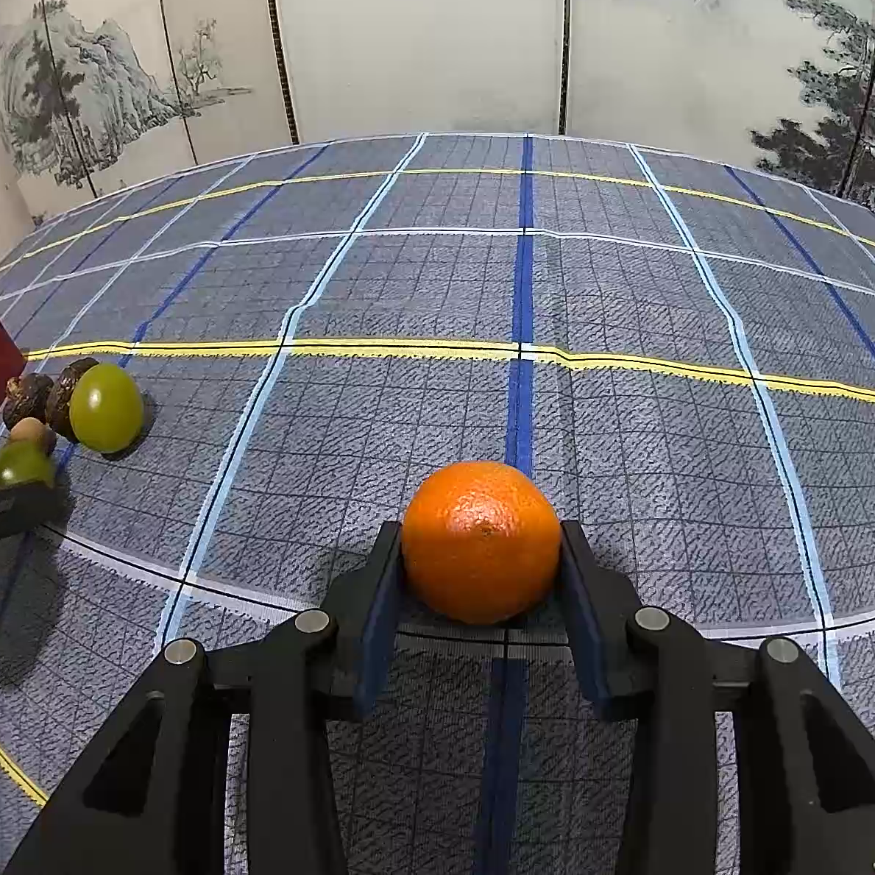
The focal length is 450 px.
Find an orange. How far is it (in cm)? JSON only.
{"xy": [480, 541], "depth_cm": 9.6}
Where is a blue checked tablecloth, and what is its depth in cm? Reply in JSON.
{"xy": [630, 302], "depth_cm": 19.9}
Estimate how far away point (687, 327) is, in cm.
18.8
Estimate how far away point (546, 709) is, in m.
0.095
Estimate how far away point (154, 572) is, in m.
0.118
